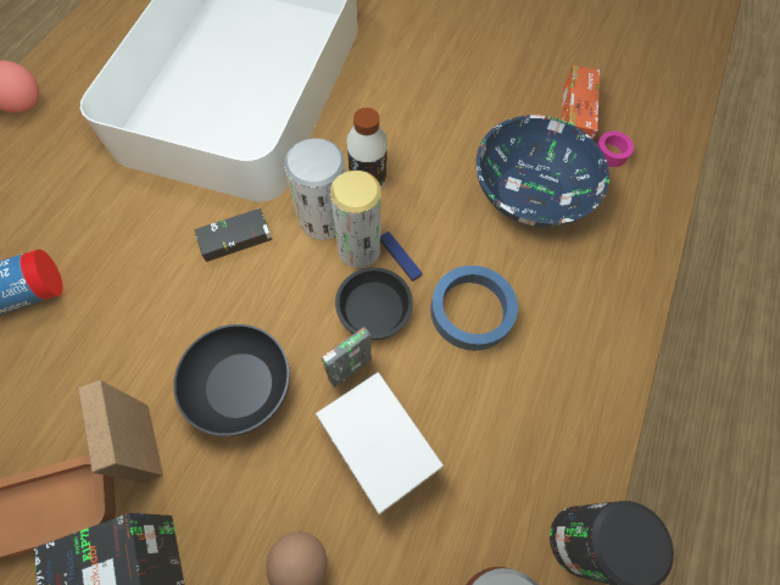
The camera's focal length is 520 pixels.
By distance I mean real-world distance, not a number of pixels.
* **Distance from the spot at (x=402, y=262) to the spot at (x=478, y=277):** 9.5 centimetres
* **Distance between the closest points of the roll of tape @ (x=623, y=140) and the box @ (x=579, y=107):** 1.0 centimetres
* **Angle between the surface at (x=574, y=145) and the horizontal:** 63°
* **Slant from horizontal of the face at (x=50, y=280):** 90°
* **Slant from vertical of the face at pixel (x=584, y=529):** 0°
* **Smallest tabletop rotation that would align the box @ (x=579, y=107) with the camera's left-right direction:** 79°
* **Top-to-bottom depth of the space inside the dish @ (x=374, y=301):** 1.9 centimetres
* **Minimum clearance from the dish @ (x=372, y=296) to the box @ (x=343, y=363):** 1.1 centimetres
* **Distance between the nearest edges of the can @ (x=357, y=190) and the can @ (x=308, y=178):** 0.6 centimetres
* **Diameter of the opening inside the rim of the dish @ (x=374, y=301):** 8.1 centimetres
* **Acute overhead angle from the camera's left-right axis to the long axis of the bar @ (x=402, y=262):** 55°
